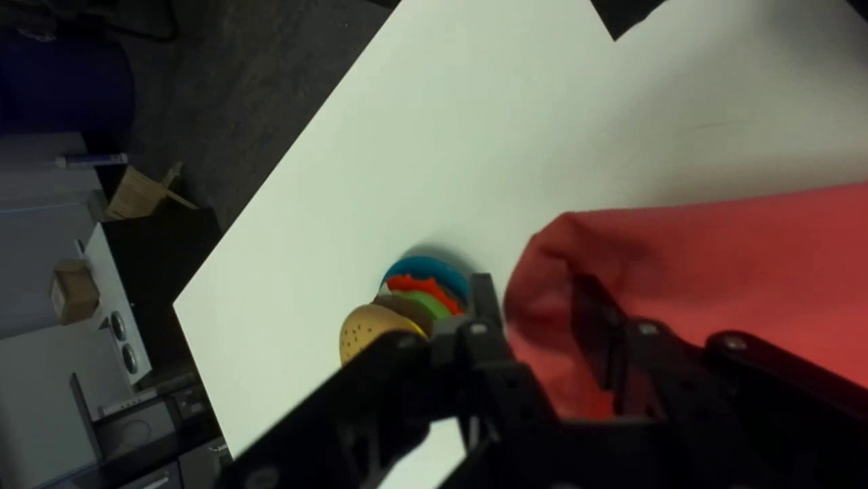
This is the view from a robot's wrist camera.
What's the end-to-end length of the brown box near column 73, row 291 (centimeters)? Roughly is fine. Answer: 29
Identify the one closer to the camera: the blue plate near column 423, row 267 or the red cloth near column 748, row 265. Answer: red cloth
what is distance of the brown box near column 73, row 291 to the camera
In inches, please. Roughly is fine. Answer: 88
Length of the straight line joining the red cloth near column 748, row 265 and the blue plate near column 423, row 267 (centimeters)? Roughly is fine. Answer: 18
